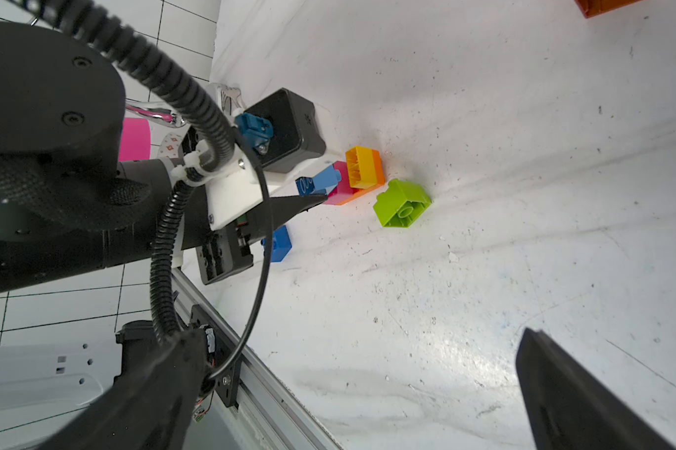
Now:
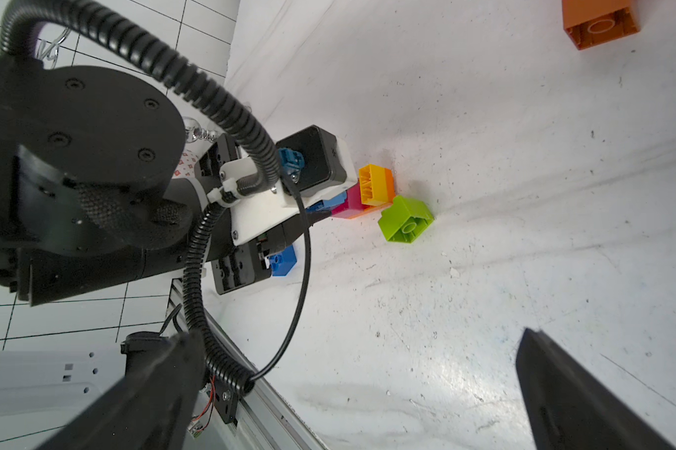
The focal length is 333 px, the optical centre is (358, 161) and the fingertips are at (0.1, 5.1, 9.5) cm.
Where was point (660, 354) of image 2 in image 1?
[669, 340]
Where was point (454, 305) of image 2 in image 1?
[453, 290]
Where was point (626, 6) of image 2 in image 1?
out of view
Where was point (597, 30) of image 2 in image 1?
out of view
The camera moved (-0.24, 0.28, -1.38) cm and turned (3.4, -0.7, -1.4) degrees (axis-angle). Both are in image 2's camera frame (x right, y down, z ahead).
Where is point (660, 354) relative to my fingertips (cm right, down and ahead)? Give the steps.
In image 1: (669, 340)
Lens distortion: small
With the camera's turn undone = (669, 340) rotated by (-3.4, 0.7, 1.4) degrees = (683, 377)
Shift in x = 683 - 660 = 23 px
Pixels from centre = 683 - 358 = 325 px
Depth = (focal length · move right - pixels from centre · move ahead) / shift = (333 · (-0.24) - 325 · (-1.38)) / 23 = (-79.92 - (-448.5)) / 23 = 368.58 / 23 = 16.0 cm
Right of the camera ≈ 14.5 cm
Down from the camera ≈ 8.7 cm
From the fingertips = (right, down, depth) - fingertips = (14.5, 8.7, 16.0) - (0.1, 5.1, 9.5) = (14.4, 3.6, 6.5) cm
Between the fingers? no
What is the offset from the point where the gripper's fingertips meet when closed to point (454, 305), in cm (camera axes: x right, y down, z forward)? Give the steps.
In image 1: (453, 290)
Lens distortion: small, but non-square pixels can throw off triangulation
Depth ≈ 25.0 cm
Right of the camera ≈ 7.2 cm
Down from the camera ≈ 10.1 cm
From the fingertips = (right, down, depth) - fingertips = (7.2, 10.1, 25.0) - (0.1, 5.1, 9.5) = (7.1, 5.0, 15.5) cm
Between the fingers? no
